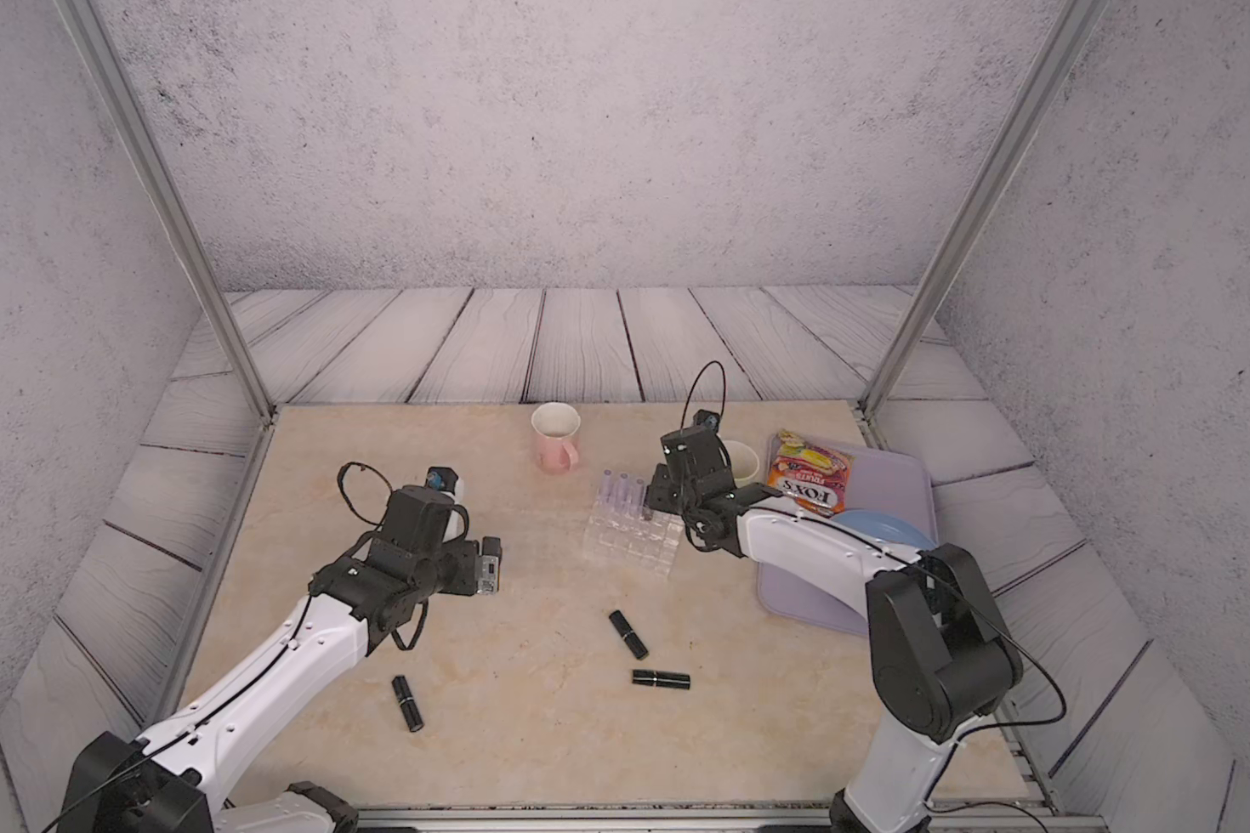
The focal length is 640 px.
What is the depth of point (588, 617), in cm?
95.0
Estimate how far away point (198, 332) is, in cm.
105.5
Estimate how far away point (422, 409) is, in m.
1.246
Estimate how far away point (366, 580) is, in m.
0.587
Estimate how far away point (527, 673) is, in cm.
90.0
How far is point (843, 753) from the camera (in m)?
0.830
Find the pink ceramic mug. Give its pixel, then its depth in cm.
(557, 424), 108.6 cm
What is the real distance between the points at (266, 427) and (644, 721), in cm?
88.0
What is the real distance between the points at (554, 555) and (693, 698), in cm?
29.2
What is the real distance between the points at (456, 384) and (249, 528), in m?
0.447
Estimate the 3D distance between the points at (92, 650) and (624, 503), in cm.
74.4
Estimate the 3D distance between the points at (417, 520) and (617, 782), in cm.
45.5
